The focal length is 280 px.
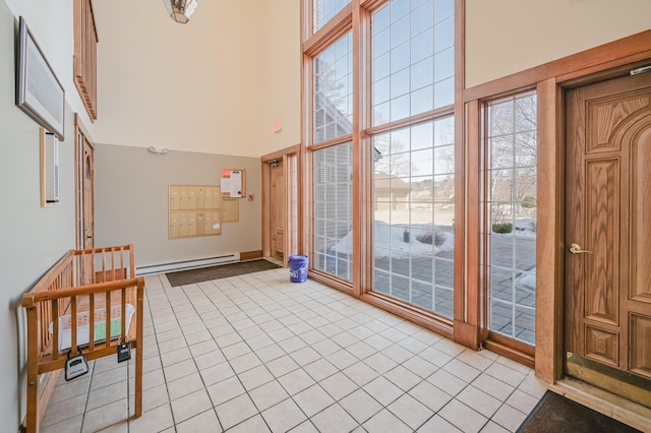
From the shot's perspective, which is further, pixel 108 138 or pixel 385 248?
pixel 108 138

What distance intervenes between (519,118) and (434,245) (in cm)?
128

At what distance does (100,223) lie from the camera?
4223mm

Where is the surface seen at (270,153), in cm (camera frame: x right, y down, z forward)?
(-108, -122, 541)

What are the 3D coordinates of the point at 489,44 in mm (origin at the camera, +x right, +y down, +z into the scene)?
(1271, -1334, 2141)

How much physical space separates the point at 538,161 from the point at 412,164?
118cm

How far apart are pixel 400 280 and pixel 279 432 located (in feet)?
6.60

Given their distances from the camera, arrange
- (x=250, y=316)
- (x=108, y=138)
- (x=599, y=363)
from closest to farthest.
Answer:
(x=599, y=363), (x=250, y=316), (x=108, y=138)

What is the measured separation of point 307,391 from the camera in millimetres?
1819

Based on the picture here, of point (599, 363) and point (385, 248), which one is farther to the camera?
point (385, 248)

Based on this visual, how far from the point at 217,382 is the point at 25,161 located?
172cm

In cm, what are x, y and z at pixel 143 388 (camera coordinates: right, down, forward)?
(-122, 116, 186)

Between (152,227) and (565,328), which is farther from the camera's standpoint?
(152,227)

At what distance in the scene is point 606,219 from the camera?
1750 mm

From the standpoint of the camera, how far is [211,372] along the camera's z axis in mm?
2025

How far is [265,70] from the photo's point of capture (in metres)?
5.54

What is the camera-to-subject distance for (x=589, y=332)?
1852mm

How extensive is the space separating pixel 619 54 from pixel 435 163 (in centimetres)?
135

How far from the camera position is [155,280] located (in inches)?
170

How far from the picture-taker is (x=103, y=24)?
4195 millimetres

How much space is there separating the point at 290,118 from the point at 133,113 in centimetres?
249

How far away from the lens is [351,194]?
12.3 feet

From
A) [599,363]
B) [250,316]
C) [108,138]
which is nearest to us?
[599,363]
